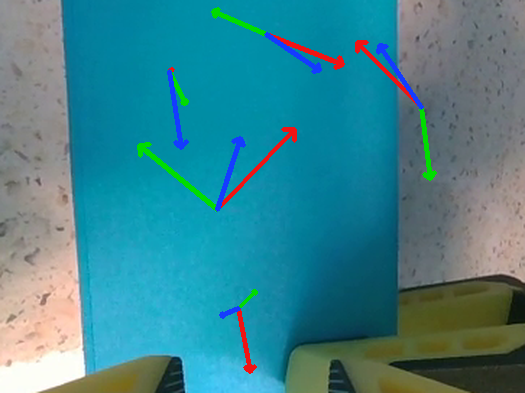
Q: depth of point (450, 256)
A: Somewhere near 0.230 metres.
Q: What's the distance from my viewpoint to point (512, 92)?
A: Around 0.239 metres.
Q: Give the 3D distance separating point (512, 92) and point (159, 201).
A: My estimate is 0.177 metres.
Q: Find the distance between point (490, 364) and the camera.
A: Roughly 0.121 metres.
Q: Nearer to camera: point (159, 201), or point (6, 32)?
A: Point (6, 32) is closest.
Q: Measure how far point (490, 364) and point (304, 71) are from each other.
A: My estimate is 0.081 metres.
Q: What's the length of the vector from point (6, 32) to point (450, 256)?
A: Around 0.186 metres, point to point.
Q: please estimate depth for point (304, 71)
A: Roughly 0.145 metres from the viewpoint.
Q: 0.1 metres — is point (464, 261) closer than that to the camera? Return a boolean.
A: False
